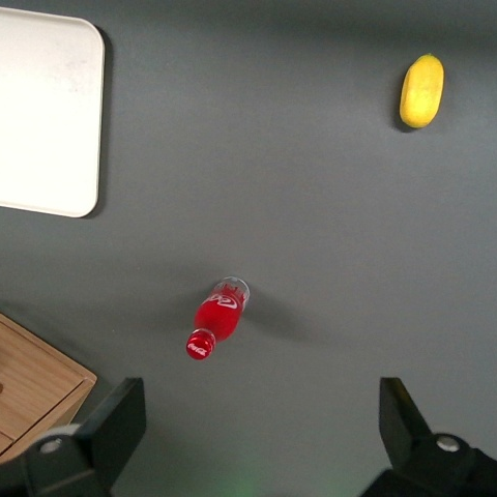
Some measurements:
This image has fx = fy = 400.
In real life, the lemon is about 3.7 inches long.
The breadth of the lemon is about 2.0 inches.
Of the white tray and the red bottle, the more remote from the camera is the white tray.
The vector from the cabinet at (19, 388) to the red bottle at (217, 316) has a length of 12.2 inches.
